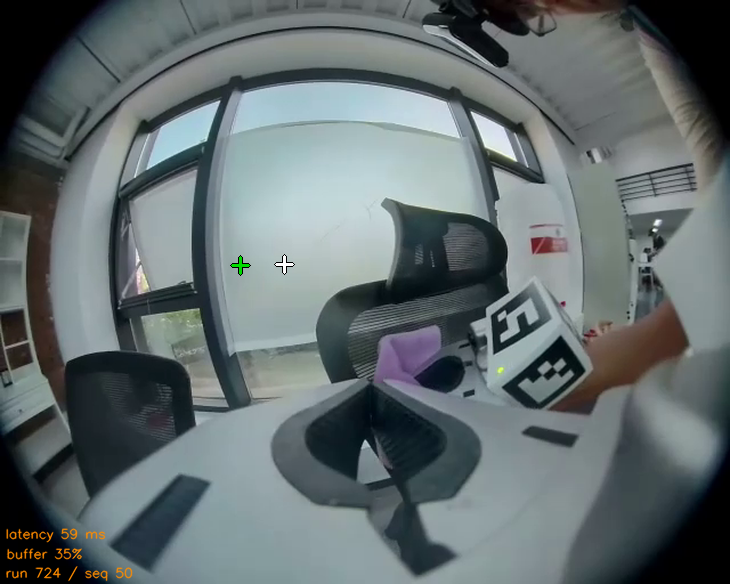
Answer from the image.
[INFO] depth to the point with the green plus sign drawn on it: 762 millimeters.
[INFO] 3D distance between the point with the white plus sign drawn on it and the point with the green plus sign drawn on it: 242 millimeters.
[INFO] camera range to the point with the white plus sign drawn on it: 805 millimeters.
